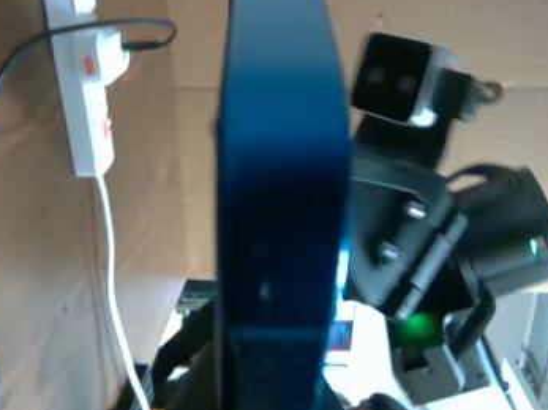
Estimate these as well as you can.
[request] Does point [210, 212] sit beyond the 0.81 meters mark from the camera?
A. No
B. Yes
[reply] B
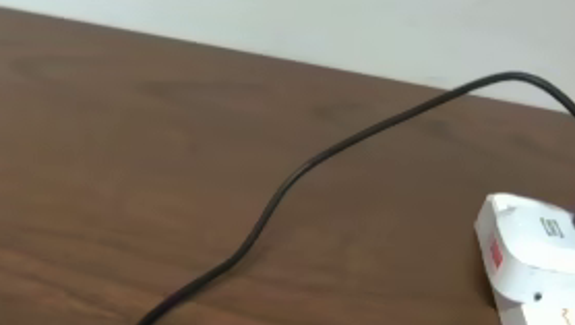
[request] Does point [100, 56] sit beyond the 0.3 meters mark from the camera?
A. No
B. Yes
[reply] B
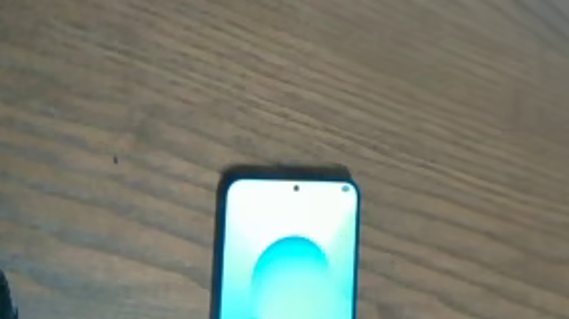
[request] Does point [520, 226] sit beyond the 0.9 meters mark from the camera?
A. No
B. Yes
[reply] A
